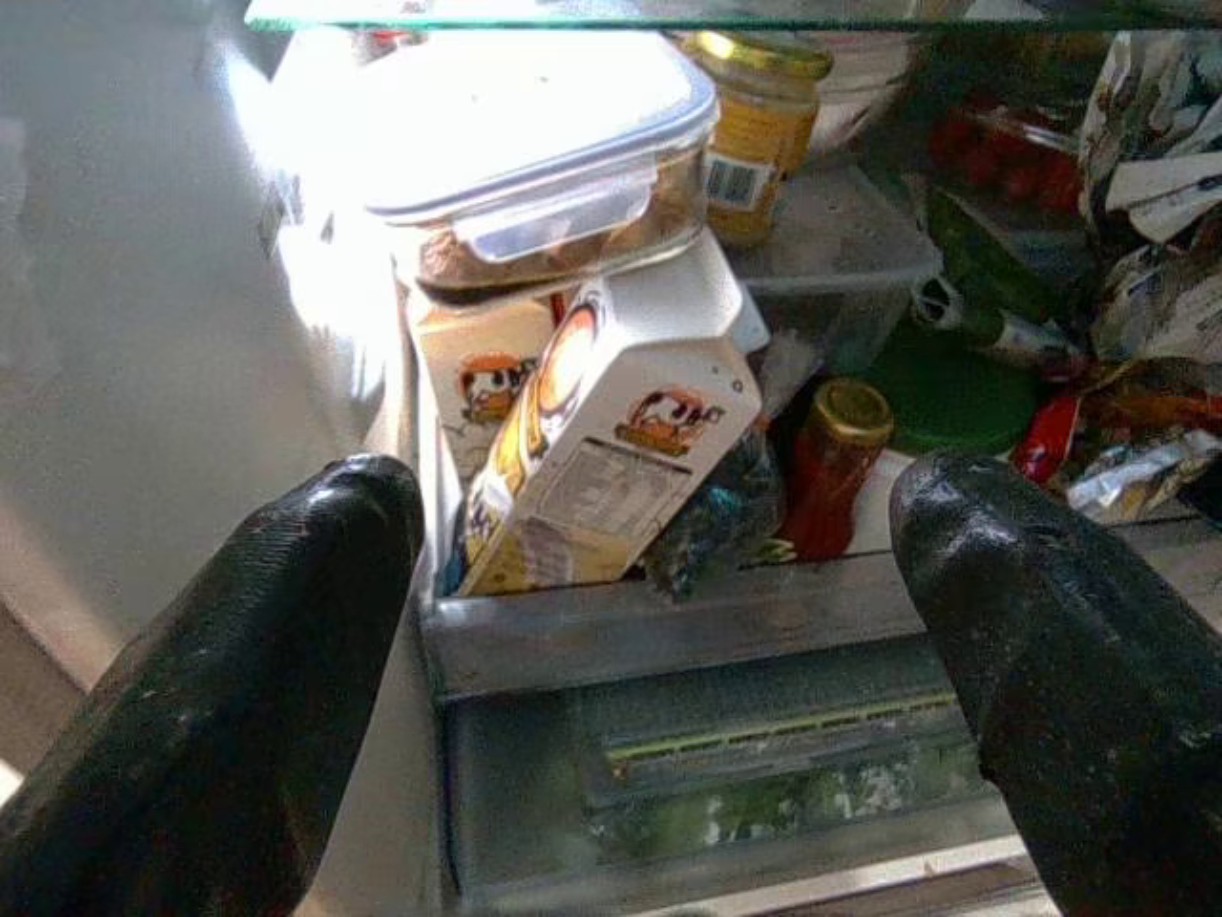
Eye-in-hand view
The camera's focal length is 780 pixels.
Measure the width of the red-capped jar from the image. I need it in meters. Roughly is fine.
0.04 meters

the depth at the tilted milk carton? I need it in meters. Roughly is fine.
0.31 meters

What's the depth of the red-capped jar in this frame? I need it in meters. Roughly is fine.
0.36 meters

